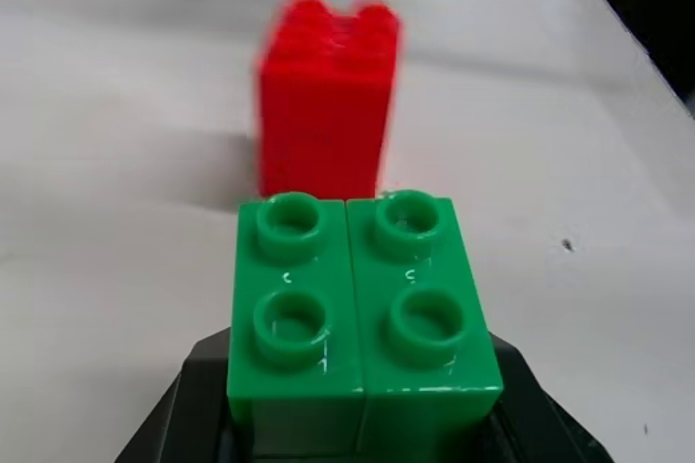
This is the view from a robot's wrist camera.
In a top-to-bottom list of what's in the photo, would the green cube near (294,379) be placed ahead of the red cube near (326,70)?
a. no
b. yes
a
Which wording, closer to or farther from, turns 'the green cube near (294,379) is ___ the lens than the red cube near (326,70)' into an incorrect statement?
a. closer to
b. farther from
b
